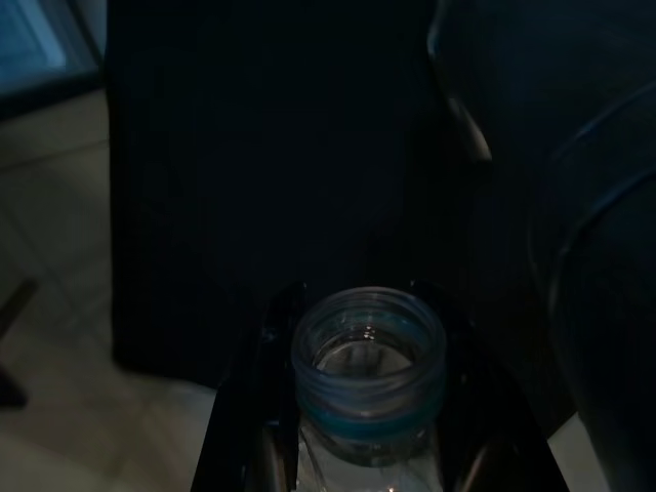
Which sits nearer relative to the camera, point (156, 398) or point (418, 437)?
point (418, 437)

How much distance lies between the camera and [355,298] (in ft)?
0.280

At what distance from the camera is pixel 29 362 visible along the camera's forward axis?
2.632 ft

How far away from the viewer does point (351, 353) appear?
85 millimetres

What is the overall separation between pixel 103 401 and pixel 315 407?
95.5 centimetres

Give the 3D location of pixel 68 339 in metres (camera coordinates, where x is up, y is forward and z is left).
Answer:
(-0.179, 0.775, 0.503)

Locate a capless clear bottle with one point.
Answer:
(369, 380)

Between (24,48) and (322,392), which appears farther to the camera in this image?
(24,48)

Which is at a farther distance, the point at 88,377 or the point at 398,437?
the point at 88,377

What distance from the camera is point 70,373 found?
2.678 ft

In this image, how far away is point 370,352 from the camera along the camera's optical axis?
3.37 inches

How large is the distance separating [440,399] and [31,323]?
914 mm

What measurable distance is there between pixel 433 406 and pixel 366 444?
0.013 meters

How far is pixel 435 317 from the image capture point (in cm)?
7.9

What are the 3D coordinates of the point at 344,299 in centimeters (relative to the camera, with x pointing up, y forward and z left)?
(-1.1, 8.5, -0.3)

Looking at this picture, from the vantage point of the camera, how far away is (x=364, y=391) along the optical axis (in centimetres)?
6.8

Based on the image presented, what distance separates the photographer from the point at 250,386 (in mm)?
67
